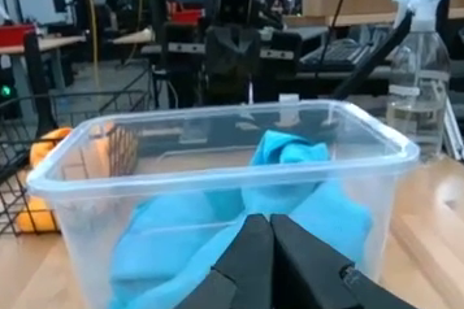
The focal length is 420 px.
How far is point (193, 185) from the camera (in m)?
0.26
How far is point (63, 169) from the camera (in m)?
0.31
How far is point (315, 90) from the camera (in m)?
1.05
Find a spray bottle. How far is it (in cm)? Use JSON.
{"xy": [421, 62], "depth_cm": 62.1}
